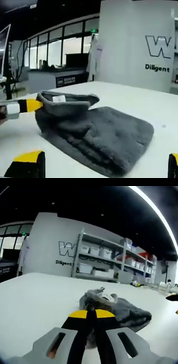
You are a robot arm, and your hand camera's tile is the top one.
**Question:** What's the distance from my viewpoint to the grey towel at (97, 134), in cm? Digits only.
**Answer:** 23

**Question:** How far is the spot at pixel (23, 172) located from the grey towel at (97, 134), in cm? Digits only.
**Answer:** 18

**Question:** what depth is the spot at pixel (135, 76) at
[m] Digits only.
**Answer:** 2.56

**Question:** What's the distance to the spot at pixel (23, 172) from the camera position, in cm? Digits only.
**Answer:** 7

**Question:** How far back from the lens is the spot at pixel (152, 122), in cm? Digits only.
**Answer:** 37

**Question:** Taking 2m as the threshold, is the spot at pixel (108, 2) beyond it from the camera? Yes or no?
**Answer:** Yes.

